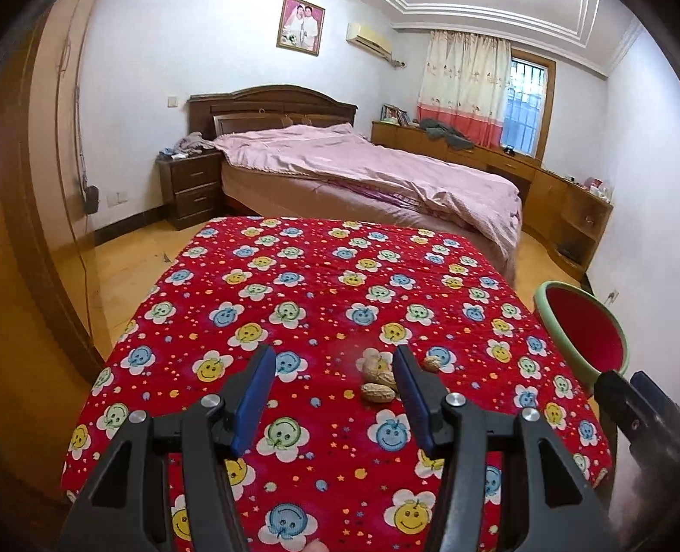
Answer this for the image: the red smiley-flower cloth located at (323, 297) closer to the camera than the spot at (184, 156)?
Answer:
yes
Estimate the distance between the camera and the dark nightstand located at (192, 187). No need to be exact. Don't use digits.
Answer:
one hundred fifty-seven centimetres
Estimate the distance between the camera and the spot at (405, 77). No need to be exact. Don't use digits.
Answer:
three hundred four centimetres
What's the depth of the pink cover located at (362, 168) in this frame? No need to be exact. Don't use digits.
Answer:
one hundred twenty-three centimetres
Depth reading at the spot at (263, 419)? No need to be exact. Don't use digits.
Answer:
nineteen centimetres
The red smiley-flower cloth located at (323, 297) from the dark nightstand located at (192, 187), distance? No need to be exact. Don't use digits.
Answer:
one hundred seventy-three centimetres
Let me know the depth of the spot at (367, 384). No need to be exact. Don't use digits.
Answer:
twenty-two centimetres
distance camera the spot at (224, 129)
No need to be exact. Don't use digits.
Answer:
one hundred seventy-seven centimetres
